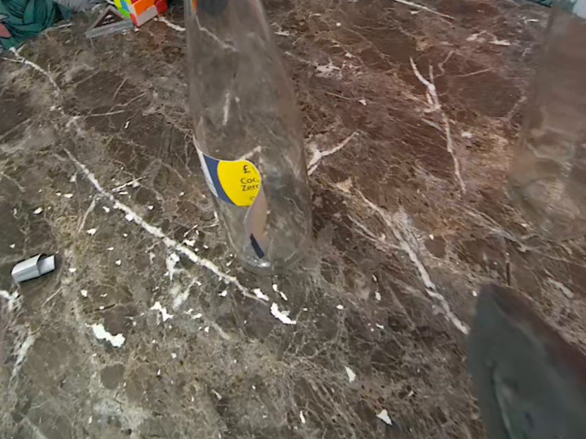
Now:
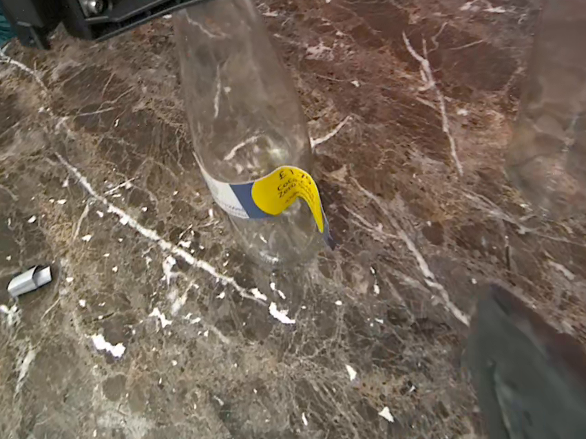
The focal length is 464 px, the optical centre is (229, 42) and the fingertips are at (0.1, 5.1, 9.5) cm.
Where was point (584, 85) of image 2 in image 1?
[584, 114]
